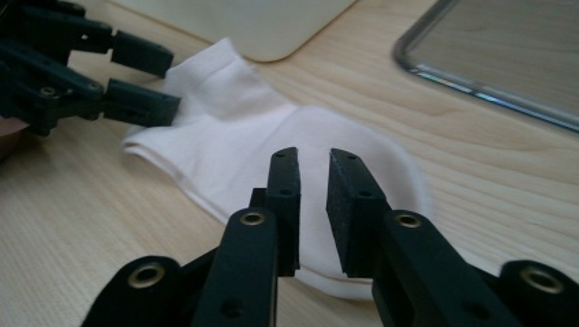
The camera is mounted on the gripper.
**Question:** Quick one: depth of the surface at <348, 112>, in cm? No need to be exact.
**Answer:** 19 cm

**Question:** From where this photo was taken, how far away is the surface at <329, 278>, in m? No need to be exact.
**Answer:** 0.13 m

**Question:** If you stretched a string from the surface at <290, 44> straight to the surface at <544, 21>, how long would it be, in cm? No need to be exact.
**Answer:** 19 cm

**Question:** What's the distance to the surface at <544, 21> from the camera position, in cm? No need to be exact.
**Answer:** 22 cm

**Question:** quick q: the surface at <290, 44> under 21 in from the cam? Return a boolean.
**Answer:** True

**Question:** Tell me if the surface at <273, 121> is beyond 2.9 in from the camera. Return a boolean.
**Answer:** True

